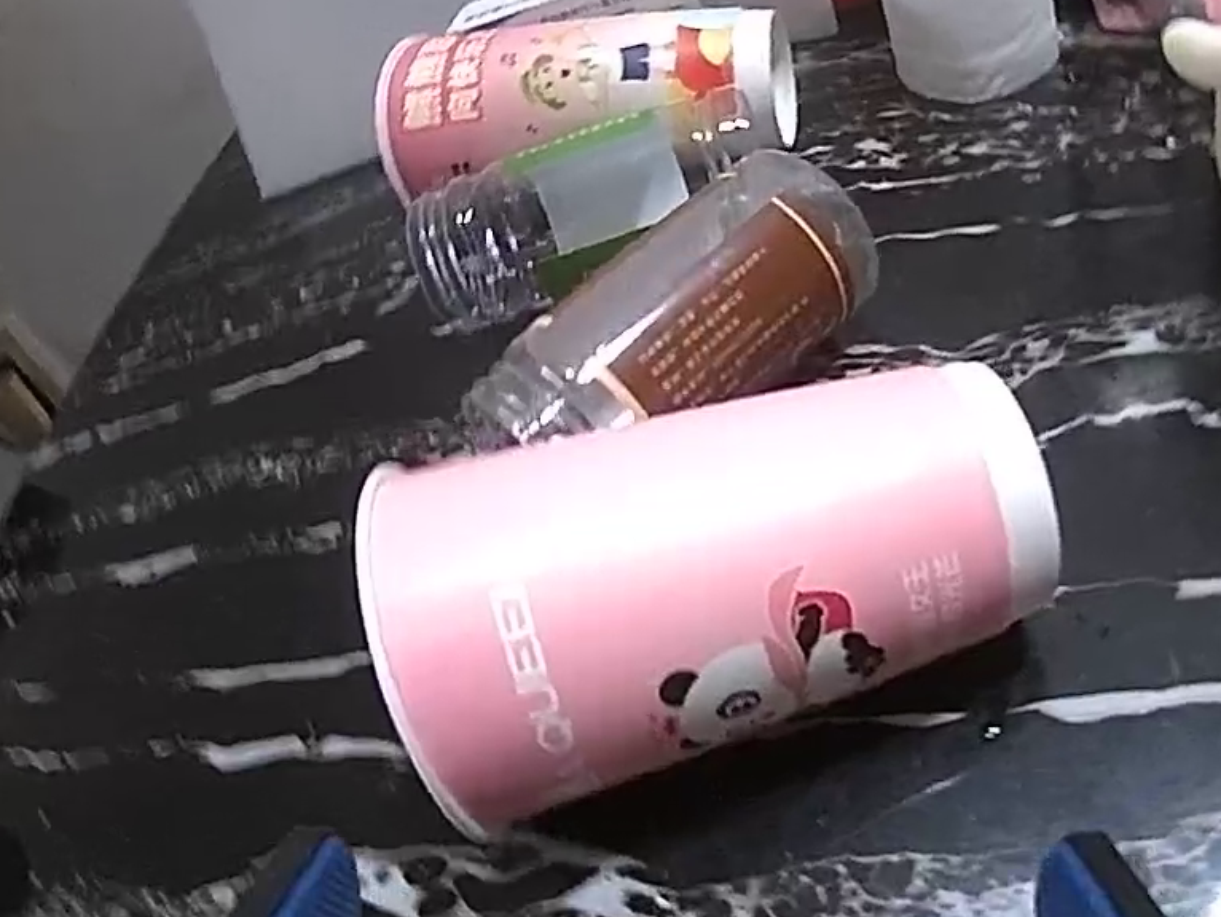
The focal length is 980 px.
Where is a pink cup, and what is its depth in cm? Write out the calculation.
Pixel: (582, 613)
Edges: (378, 672), (1035, 442)
Apparent size = sqrt((1035 - 378)^2 + (672 - 442)^2) = 696 px
Physical size: about 13.6 cm
Depth = focal length * physical size / apparent size = 980 * 13.6 / 696 = 19.1 cm
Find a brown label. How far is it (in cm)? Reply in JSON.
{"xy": [777, 297], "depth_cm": 26.3}
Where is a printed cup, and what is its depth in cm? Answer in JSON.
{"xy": [458, 102], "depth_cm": 35.4}
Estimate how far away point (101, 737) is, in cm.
30.7
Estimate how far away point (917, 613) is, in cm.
19.0
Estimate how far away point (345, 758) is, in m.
0.27
